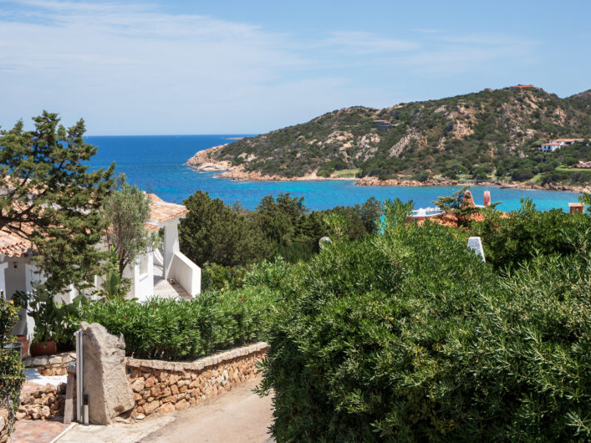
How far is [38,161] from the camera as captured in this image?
1476 cm

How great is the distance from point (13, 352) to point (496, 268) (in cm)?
764

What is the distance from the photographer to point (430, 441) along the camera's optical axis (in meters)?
5.14

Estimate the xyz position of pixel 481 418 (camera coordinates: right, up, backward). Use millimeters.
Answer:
(1394, -1480, -4640)

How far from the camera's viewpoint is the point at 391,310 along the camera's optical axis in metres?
5.86

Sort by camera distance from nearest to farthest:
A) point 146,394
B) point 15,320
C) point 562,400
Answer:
point 562,400, point 15,320, point 146,394

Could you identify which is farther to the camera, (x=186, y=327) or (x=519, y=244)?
(x=186, y=327)

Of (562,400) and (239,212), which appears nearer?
(562,400)

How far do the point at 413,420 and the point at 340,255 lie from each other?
7.65ft

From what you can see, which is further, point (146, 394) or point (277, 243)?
point (277, 243)

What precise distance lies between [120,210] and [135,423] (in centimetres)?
799

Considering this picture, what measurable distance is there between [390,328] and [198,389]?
8.66 metres

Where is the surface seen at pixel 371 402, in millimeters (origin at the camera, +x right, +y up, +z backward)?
(693, -1652, -5606)

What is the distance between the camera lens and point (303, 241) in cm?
3044

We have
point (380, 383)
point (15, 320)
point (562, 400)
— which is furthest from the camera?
point (15, 320)

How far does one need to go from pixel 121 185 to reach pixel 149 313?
7.65m

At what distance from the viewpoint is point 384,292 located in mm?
6355

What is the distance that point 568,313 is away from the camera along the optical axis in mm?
4579

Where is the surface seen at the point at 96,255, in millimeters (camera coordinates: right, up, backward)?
(-4732, -806, -14433)

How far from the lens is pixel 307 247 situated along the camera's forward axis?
96.3 ft

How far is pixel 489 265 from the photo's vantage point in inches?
269

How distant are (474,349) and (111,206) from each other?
1554cm

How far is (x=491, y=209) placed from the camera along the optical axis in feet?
33.9
